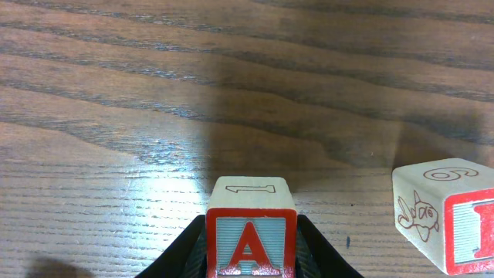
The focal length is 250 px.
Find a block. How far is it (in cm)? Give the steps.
Position in the image: (251, 215)
Edge pixels: (206, 227), (296, 227)
Span in the image = 296 − 206 = 90 px
Actual span ≈ 2.9 cm
Distance = focal length × actual span ÷ span in the image = 250 × 2.9 ÷ 90 = 8.1 cm
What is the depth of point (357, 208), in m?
0.113
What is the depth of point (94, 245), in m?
0.116
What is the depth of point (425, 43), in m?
0.099
